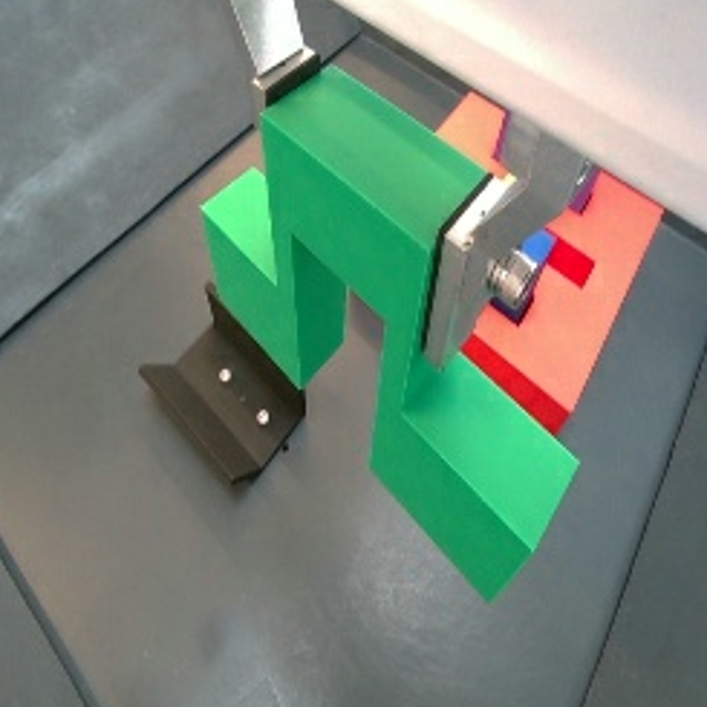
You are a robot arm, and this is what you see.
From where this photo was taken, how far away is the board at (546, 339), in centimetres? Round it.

40

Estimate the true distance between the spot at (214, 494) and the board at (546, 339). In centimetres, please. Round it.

30

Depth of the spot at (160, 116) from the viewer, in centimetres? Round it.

51

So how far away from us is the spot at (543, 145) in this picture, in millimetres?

87

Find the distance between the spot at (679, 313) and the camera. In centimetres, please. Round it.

48

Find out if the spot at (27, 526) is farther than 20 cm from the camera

Yep

